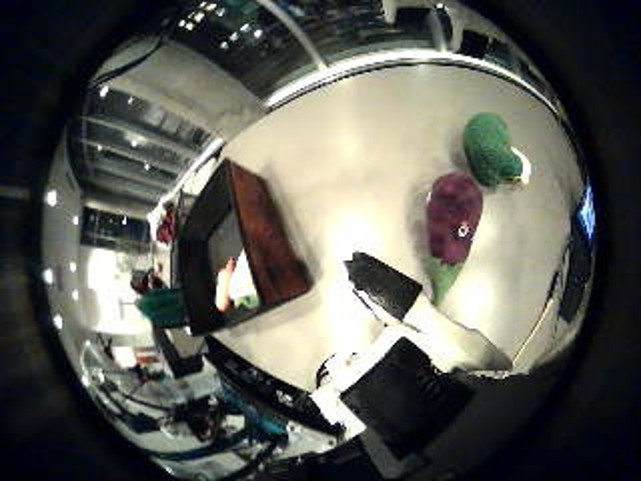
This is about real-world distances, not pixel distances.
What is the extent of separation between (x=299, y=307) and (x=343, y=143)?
402mm

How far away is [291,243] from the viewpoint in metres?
0.354

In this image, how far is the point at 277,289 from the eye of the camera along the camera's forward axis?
0.230 metres

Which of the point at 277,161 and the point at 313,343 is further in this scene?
the point at 277,161

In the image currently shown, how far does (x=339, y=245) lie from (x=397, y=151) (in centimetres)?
23.4

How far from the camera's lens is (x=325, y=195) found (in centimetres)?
33.0

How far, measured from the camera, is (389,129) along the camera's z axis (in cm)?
27.8

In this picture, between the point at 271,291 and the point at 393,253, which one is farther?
the point at 393,253

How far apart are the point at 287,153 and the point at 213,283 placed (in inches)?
21.03

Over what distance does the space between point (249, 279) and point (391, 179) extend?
39.0cm

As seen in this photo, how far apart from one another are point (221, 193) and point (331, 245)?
37.4 cm

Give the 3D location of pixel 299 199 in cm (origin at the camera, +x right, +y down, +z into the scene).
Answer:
(-4.7, -9.2, 36.2)

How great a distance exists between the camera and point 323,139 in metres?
0.359

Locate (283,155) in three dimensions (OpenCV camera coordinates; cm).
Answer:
(-10.7, -24.9, 41.9)

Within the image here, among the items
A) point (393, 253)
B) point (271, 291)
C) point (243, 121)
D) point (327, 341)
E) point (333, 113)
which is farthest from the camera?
point (243, 121)

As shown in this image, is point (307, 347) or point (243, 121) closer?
point (307, 347)

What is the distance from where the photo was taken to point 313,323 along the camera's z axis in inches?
11.66

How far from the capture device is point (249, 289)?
0.338 meters

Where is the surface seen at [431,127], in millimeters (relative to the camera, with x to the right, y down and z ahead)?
(249, -242, 231)

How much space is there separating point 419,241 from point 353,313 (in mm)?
178

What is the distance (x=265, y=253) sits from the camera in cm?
25.6

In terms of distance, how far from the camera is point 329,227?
31.4 centimetres

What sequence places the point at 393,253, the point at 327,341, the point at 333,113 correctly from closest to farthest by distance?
the point at 393,253 < the point at 327,341 < the point at 333,113
